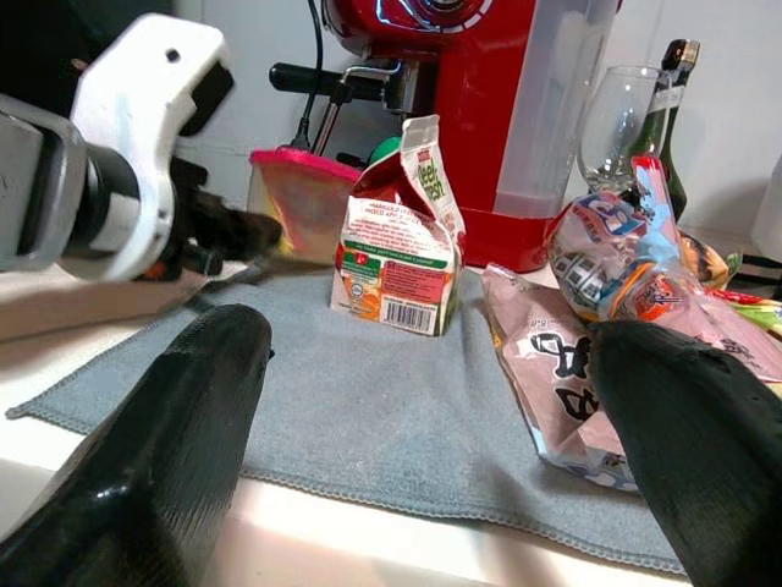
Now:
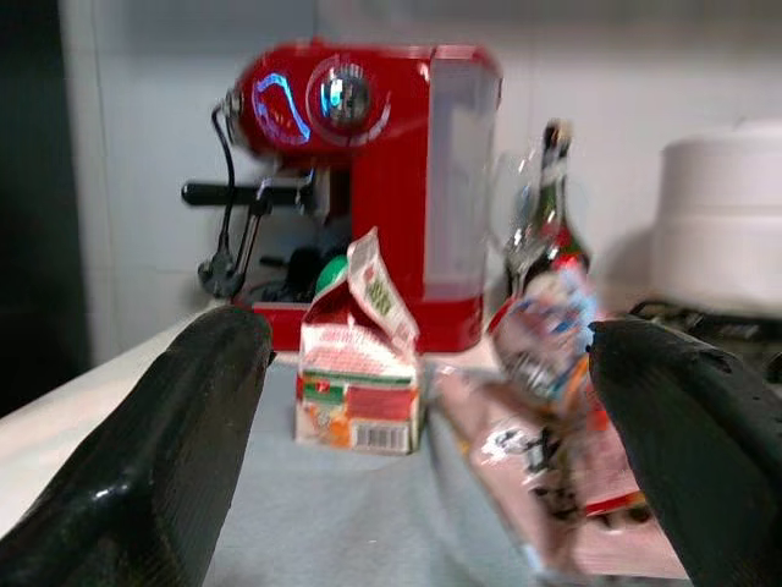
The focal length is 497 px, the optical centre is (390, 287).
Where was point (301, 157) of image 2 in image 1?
[389, 43]
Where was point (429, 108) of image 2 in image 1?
[535, 5]
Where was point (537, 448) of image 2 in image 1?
[570, 354]
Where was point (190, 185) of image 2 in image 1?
[277, 65]
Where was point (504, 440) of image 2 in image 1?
[539, 341]
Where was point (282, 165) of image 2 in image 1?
[371, 54]
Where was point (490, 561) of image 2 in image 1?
[495, 436]
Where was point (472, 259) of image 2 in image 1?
[550, 179]
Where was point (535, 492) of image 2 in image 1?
[558, 392]
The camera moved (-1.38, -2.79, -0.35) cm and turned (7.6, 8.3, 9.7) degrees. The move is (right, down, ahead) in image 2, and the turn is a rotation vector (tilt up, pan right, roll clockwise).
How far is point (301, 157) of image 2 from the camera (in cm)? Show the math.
Match in image 1: (389, 43)
Lens distortion: small
Without the rotation = (389, 43) rotated by (-7.6, -8.3, -9.7) degrees = (284, 126)
Disparity in y = 126 - 157 = -31 px
Pixels from centre = 126 - 287 = -161 px
Depth = (focal length * move down - pixels from centre * move ahead) / disparity = (497 * (-2.79) - (-161) * (-0.35)) / (-31) = (-1386.63 - 56.35) / (-31) = -1442.98 / (-31) = 46.5 cm
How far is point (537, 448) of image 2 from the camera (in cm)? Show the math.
Match in image 1: (570, 354)
Lens distortion: small
Without the rotation = (570, 354) rotated by (-7.6, -8.3, -9.7) degrees = (509, 393)
Disparity in y = 393 - 448 = -55 px
Pixels from centre = 393 - 287 = 106 px
Depth = (focal length * move down - pixels from centre * move ahead) / disparity = (497 * (-2.79) - 106 * (-0.35)) / (-55) = (-1386.63 - (-37.1)) / (-55) = -1349.53 / (-55) = 24.5 cm
